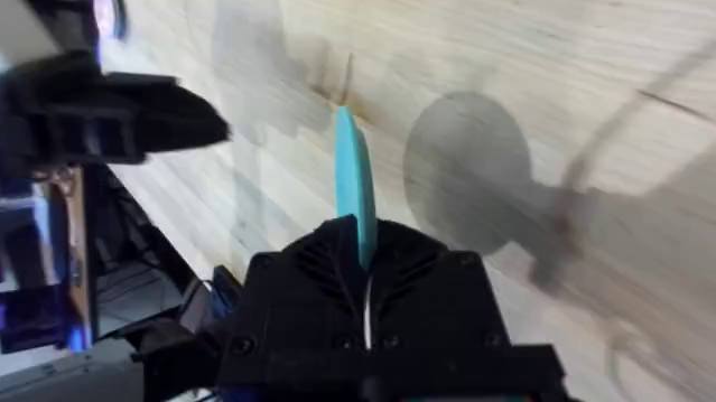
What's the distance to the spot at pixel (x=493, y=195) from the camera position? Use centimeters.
Around 27.4 centimeters.

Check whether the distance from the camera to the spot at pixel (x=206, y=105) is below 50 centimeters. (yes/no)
Yes

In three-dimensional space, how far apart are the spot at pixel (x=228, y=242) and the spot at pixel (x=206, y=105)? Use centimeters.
About 27.6 centimeters apart.

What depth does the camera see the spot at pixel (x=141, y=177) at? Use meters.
That's 0.708 meters.

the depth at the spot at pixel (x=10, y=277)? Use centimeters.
Roughly 220.1 centimeters.

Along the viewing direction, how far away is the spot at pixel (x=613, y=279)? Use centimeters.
It's roughly 23.5 centimeters from the lens.

